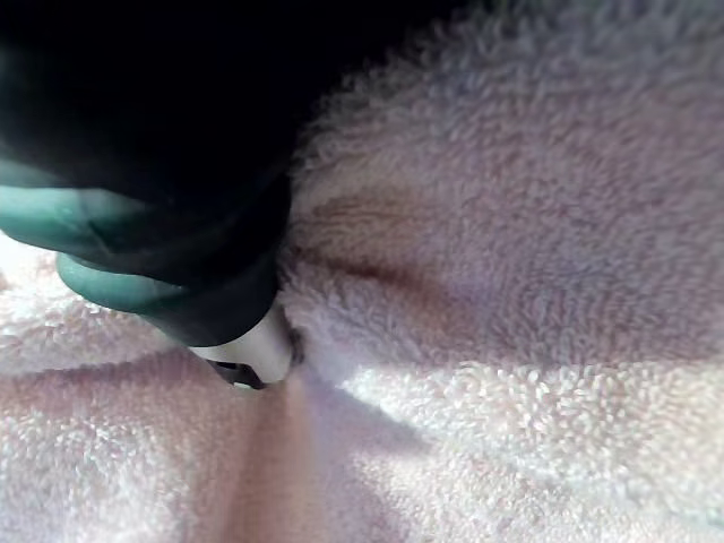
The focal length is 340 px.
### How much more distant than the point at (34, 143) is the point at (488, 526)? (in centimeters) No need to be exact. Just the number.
4

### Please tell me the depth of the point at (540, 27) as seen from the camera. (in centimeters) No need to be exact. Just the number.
6

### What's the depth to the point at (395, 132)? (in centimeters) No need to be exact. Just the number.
8

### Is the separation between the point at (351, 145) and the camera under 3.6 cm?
No

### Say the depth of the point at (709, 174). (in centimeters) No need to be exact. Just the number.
8

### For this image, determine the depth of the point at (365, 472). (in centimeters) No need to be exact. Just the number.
10

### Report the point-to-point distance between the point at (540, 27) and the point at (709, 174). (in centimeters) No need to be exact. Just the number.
5

